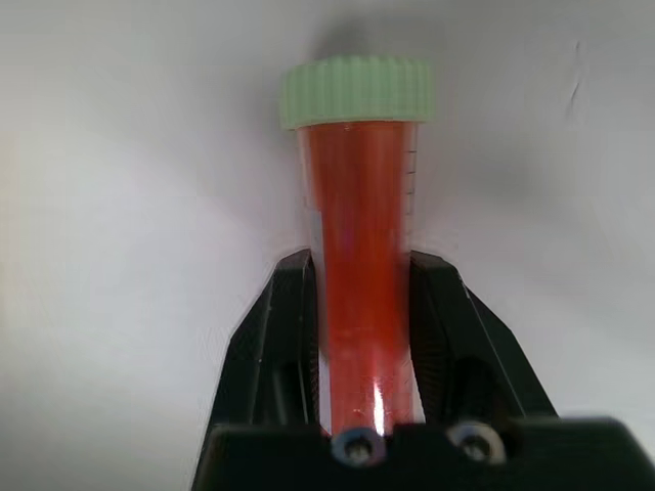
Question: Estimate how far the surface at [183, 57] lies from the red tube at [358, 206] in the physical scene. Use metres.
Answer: 0.061 metres

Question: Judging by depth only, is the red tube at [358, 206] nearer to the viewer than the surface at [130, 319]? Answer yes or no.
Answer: Yes

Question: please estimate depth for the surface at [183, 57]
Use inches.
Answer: 3.9 inches

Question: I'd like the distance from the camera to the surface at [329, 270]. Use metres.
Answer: 0.086 metres

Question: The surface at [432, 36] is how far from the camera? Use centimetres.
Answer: 9.4 centimetres

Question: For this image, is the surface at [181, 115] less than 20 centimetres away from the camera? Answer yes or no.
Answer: Yes

